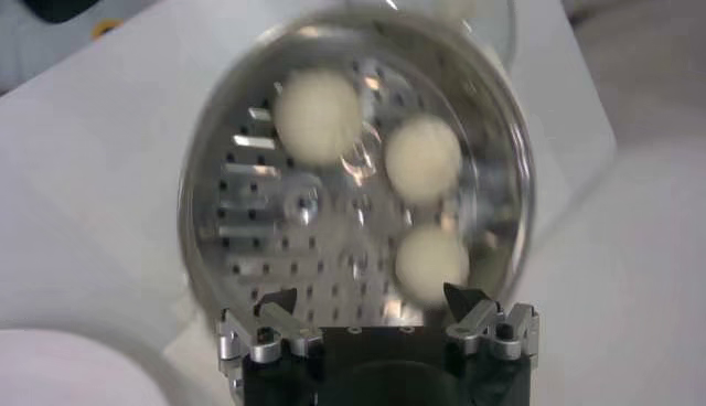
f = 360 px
Question: Estimate the camera's range to the steamer @ (254,222). Answer in a sentence.
Answer: The scene depth at the steamer @ (254,222) is 30.8 centimetres.

Question: How wide must the gripper open to fit around the bun @ (317,116)? Answer in a sentence.
Answer: The true width of the bun @ (317,116) is 7.1 centimetres.

